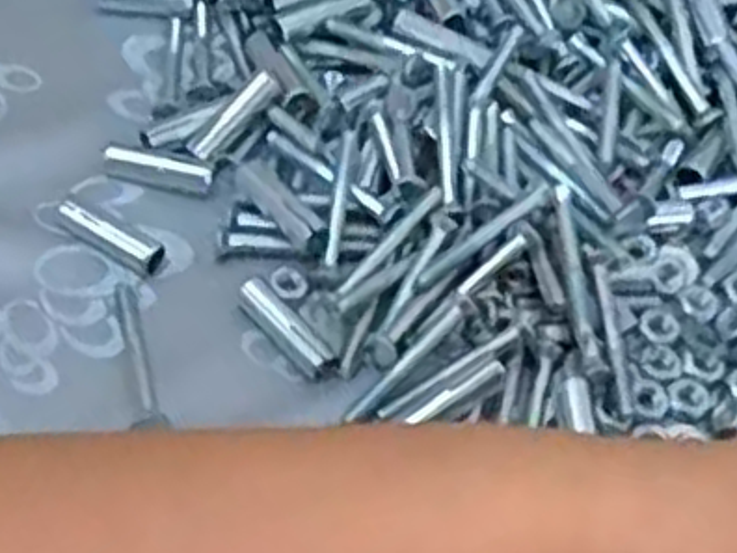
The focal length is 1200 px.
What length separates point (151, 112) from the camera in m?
0.43

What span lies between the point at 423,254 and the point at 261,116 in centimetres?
8.2

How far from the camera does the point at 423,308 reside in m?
0.39

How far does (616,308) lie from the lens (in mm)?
403

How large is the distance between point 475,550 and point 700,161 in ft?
0.72

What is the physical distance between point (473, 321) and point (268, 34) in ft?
0.47

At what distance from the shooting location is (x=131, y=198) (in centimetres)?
41.1

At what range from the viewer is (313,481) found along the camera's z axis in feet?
0.93

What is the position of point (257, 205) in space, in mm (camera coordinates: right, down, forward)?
(-40, -25, 416)

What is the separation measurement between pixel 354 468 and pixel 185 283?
13.2 centimetres

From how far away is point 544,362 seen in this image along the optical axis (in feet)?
1.27

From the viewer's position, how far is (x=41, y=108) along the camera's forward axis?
17.10 inches

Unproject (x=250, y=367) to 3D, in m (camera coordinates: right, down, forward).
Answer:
(-0.039, 0.029, 0.383)

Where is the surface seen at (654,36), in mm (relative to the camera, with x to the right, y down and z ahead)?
(106, -91, 467)

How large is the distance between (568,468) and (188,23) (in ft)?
0.85

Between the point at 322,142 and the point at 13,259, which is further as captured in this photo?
the point at 322,142

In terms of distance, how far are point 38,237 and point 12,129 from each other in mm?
54

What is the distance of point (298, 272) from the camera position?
1.316 ft

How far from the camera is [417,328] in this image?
0.38 m
